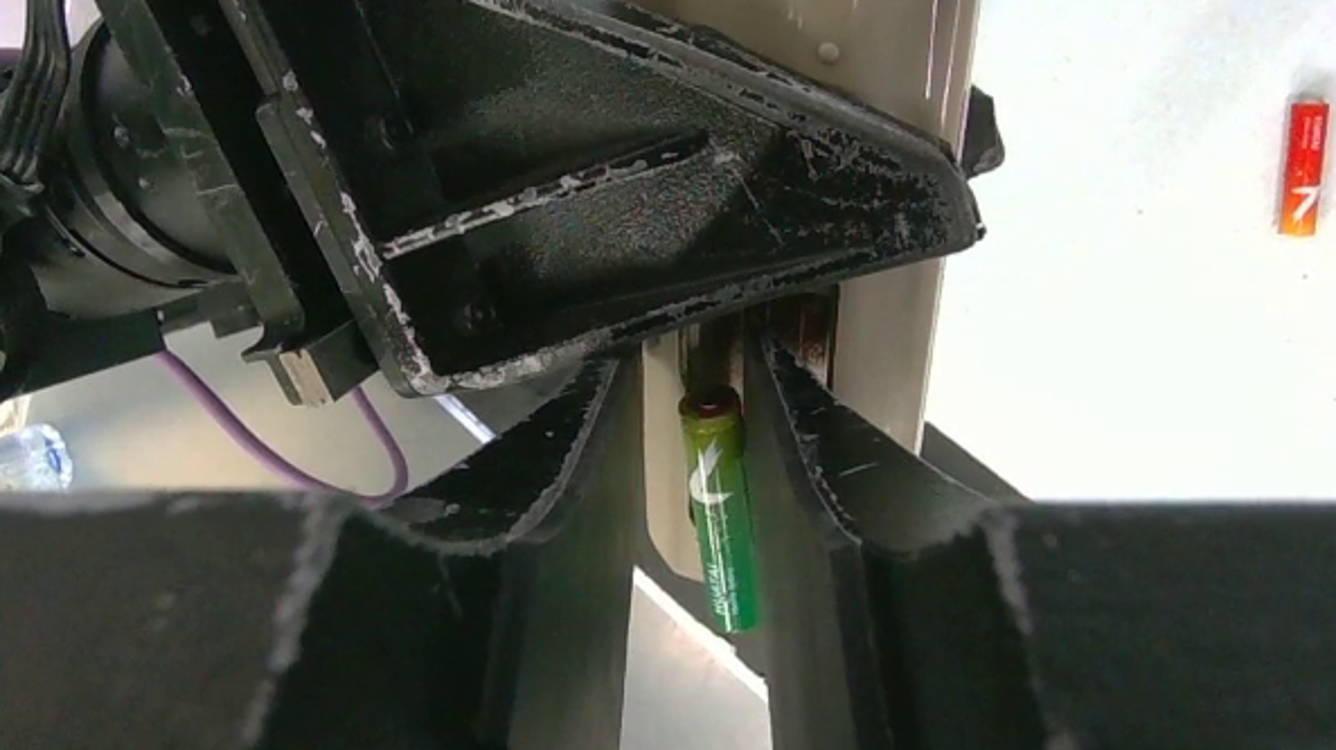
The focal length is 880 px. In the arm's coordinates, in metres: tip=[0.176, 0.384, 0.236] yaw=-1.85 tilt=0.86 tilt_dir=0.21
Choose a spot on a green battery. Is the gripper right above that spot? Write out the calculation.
Green battery: pixel (713, 420)
Where the gripper would land: (691, 343)
Error right in the picture ≈ 0.010 m
Error up in the picture ≈ -0.009 m
Picture right, in the arm's axes = (cos(yaw), sin(yaw)) = (cos(-1.85), sin(-1.85)) = (-0.276, -0.961)
Picture up, in the arm's axes = (-sin(yaw), cos(yaw)) = (0.961, -0.276)
Move = error right × picture right + error up × picture up = 0.010 × (-0.276, -0.961) + (-0.009) × (0.961, -0.276) = (-0.011, -0.007) m
Goal = tip + move = (0.176, 0.384) + (-0.011, -0.007) = (0.165, 0.377) m
Length of the move = √((-0.011)² + (-0.007)²) = 0.013 m
Lined up (within 0.02 m)? 0.013 < 0.02, so yes
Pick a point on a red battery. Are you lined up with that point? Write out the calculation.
Red battery: pixel (1307, 113)
Where the gripper would land: (691, 343)
Error right in the picture ≈ 0.107 m
Error up in the picture ≈ 0.037 m
Picture right, in the arm's axes = (cos(yaw), sin(yaw)) = (cos(-1.85), sin(-1.85)) = (-0.276, -0.961)
Picture up, in the arm's axes = (-sin(yaw), cos(yaw)) = (0.961, -0.276)
Move = error right × picture right + error up × picture up = 0.107 × (-0.276, -0.961) + 0.037 × (0.961, -0.276) = (0.006, -0.113) m
Goal = tip + move = (0.176, 0.384) + (0.006, -0.113) = (0.182, 0.271) m
Length of the move = √(0.006² + (-0.113)²) = 0.113 m
Lined up (within 0.02 m)? 0.113 ≥ 0.02, so no
